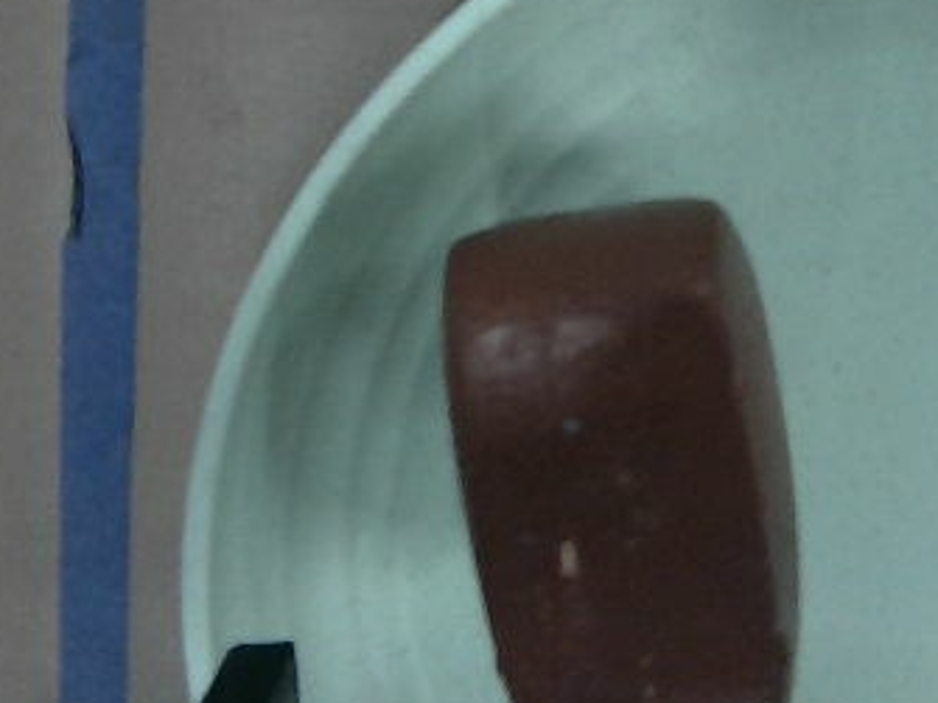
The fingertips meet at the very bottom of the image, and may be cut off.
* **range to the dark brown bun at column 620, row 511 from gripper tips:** 1.4 inches
